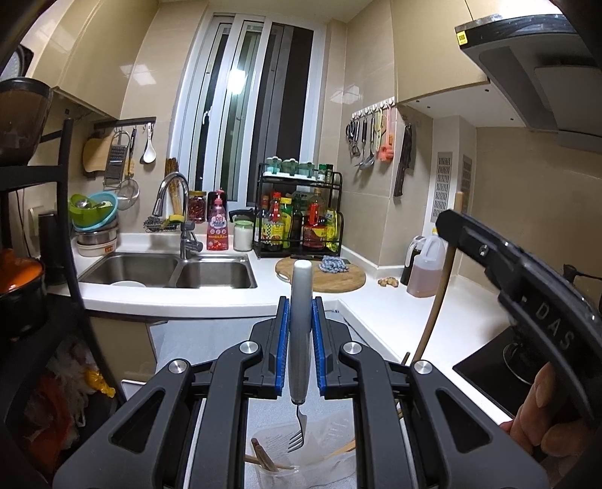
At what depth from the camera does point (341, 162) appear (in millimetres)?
1117

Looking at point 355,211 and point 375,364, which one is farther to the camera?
point 355,211

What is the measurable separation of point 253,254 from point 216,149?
1.919 ft

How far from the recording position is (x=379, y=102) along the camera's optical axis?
783 mm

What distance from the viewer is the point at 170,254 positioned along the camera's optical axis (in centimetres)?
92.7

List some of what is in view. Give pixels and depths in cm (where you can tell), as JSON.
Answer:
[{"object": "black cooktop", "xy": [489, 372]}, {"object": "white L-shaped counter", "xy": [395, 312], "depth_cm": 62.8}, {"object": "clear plastic cup", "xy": [280, 460]}, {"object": "oil jug", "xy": [427, 269], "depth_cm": 71.1}, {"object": "double sink", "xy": [169, 273]}, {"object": "fork", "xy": [300, 331], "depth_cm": 10.4}]

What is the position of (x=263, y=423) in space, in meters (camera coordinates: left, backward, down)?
(0.065, -0.302, 0.301)

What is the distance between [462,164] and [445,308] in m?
0.548

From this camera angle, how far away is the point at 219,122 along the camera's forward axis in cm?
104.3

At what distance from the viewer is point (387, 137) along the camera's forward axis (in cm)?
76.0

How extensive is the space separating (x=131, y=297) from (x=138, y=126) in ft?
2.742

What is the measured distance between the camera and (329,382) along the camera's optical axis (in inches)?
2.47

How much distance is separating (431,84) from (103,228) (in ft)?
4.435

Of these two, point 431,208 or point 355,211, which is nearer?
point 431,208

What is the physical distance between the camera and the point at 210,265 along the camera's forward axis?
914mm

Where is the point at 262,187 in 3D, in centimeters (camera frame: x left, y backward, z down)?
(18.2, -104.9, -26.8)

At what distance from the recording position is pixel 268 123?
1.109 m

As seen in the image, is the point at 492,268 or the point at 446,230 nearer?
the point at 492,268
